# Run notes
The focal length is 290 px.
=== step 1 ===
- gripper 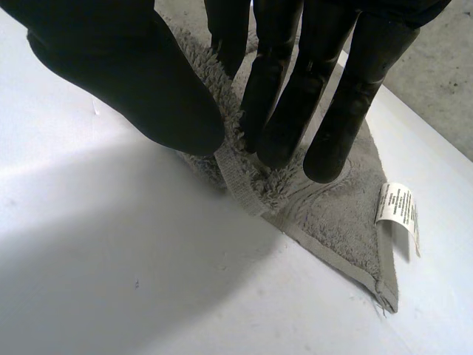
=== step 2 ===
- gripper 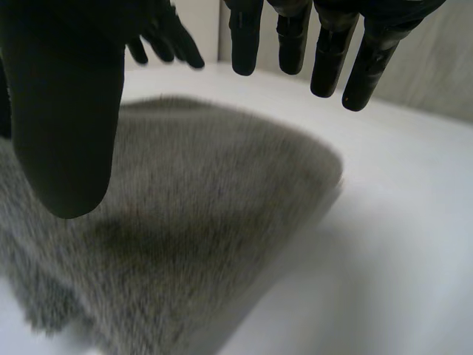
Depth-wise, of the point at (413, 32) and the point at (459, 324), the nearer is the point at (459, 324).
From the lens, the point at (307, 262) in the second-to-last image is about 14.7 cm away.
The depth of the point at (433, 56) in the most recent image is 51.9 cm.
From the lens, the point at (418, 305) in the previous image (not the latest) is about 16.9 cm away.
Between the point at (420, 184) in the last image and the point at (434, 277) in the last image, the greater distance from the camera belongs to the point at (420, 184) in the last image.
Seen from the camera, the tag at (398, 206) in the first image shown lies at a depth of 20.2 cm.
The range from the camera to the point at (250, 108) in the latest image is 57.1 cm.
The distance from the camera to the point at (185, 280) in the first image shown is 11.4 cm.
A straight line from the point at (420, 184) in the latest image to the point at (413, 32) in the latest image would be 36.7 cm long.
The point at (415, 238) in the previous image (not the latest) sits 19.9 cm from the camera.
